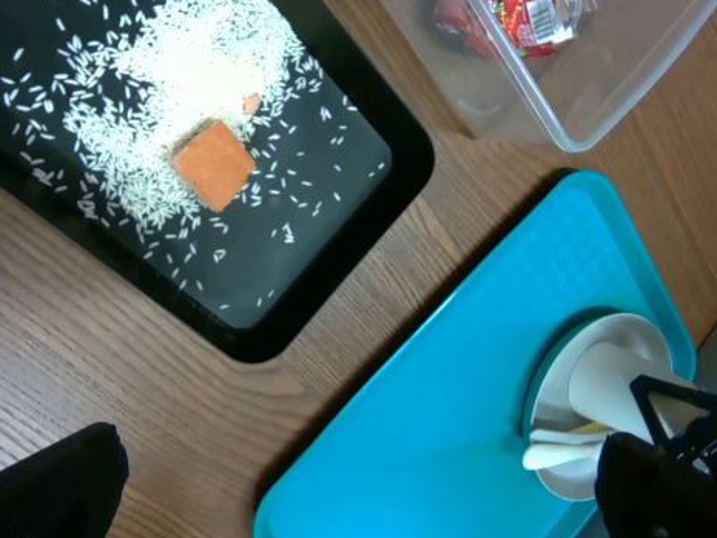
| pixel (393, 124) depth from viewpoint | 33 cm. |
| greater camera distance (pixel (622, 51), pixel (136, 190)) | Pixel (622, 51). |
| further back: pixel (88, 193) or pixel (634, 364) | Pixel (634, 364). |
